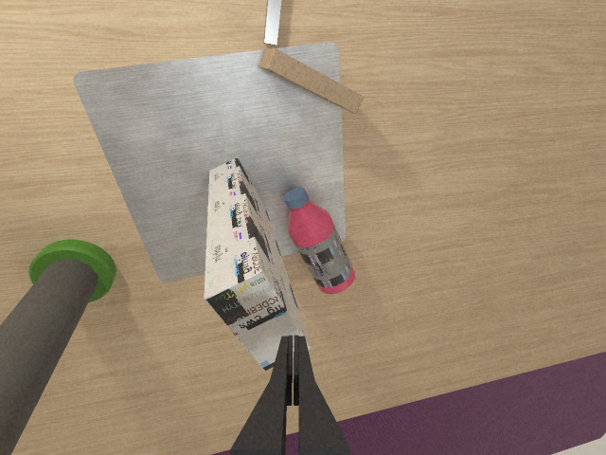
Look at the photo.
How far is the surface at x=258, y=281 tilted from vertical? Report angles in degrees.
89
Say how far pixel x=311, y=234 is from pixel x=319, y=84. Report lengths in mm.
175
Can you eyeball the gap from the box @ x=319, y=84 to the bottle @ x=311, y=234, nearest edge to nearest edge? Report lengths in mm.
105
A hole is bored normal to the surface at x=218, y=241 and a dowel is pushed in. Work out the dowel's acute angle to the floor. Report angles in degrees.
0
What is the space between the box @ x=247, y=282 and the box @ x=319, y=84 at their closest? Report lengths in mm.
105
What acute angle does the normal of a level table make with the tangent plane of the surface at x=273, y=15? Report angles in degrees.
90
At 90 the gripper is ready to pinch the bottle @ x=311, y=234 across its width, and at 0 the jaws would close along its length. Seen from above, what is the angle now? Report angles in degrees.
66
